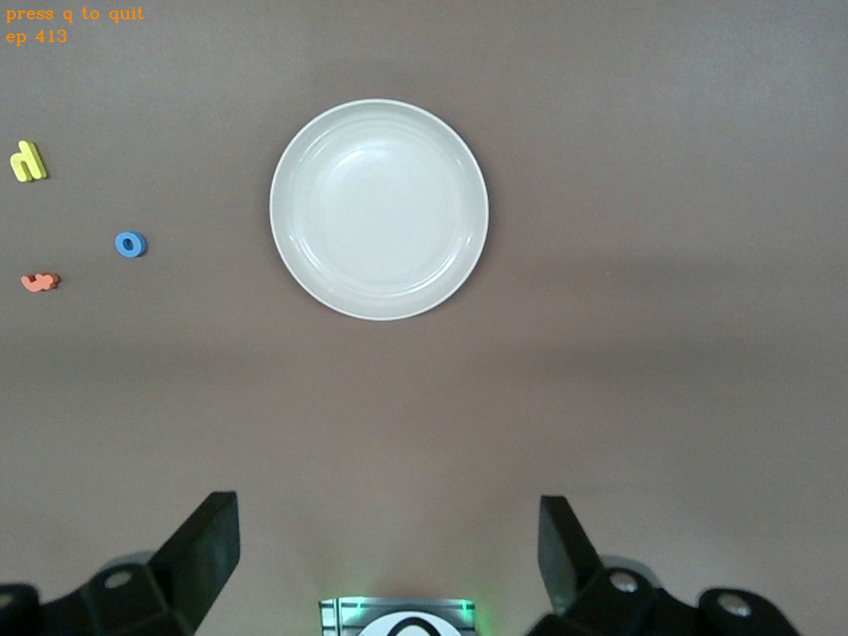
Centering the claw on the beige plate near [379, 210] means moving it 31 millimetres left and 125 millimetres up.
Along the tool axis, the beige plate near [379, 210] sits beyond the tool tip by 336 millimetres.
